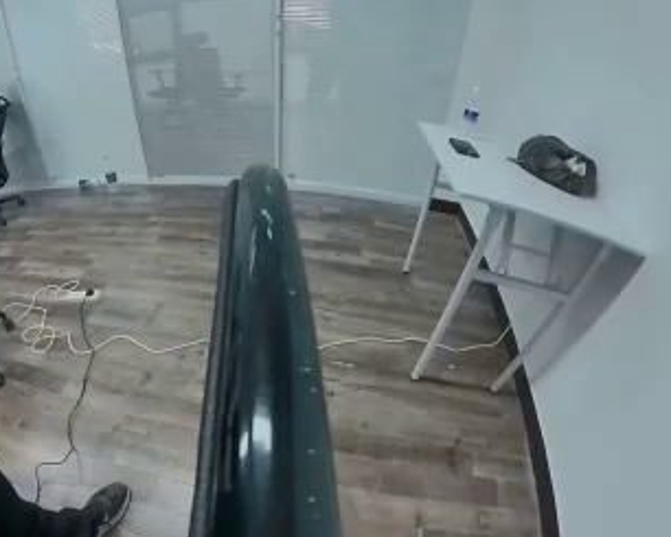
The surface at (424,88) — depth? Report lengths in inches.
91 in from the camera.

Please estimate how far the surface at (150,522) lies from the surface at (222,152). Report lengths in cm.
Just about 261 cm.

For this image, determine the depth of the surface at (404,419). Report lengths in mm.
The depth is 1151 mm.

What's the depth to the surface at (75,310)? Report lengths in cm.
It's roughly 146 cm from the lens.

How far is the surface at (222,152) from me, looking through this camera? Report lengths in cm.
265 cm, roughly.

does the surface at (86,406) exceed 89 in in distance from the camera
no

